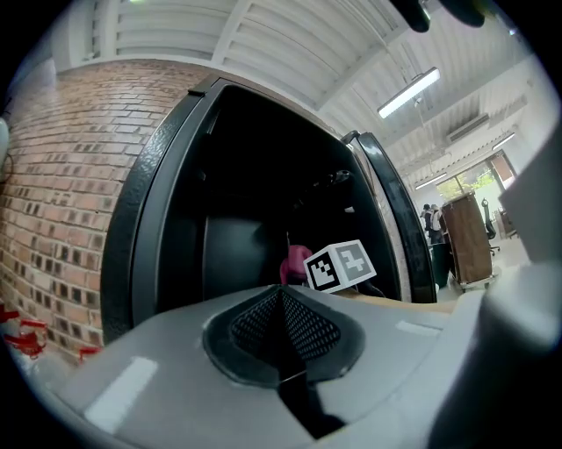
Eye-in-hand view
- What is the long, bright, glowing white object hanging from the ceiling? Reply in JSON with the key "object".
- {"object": "ceiling light"}
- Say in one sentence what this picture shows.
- A robotic or hand-held gripper faces a dark, open compartment in a bright room with a brick wall and a white ceiling.
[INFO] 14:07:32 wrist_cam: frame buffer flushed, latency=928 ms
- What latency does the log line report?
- 928 ms
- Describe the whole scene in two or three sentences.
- A wide, rounded view shows a gripper with dark, perforated fingers in front of an open black compartment, with a white cube bearing black square markers and something pink nearby. A brick wall is on the left, and a bright room with a white ribbed ceiling and hanging lights stretches away to the right. A person and a window with greenery outside can be seen in the background.
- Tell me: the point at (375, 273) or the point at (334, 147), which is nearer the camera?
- The point at (375, 273)
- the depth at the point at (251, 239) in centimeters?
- Around 40.9 cm
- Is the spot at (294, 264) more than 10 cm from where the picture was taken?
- Yes
